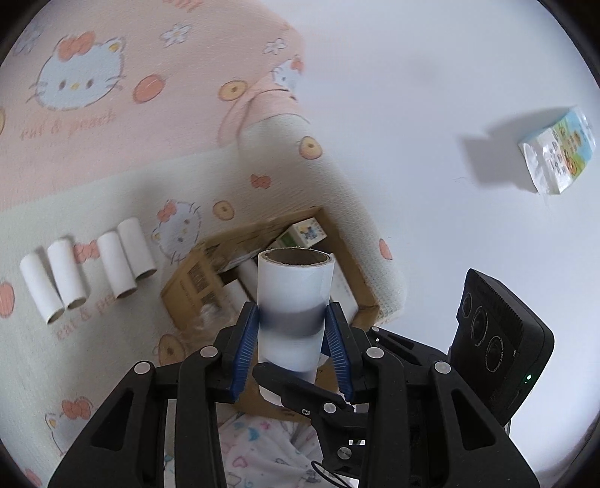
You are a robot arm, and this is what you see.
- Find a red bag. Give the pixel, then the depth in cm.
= can't see any red bag
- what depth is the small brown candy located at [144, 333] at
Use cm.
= not in frame
- what is distance of the spot at pixel [169, 244] to the camera
Use cm.
= 39.7
- Give a pixel on any box, and its distance along the optical axis in cm.
= [259, 228], 31.8cm
- From the camera, how far is the white roll located at [293, 292]? Use cm.
= 11.0
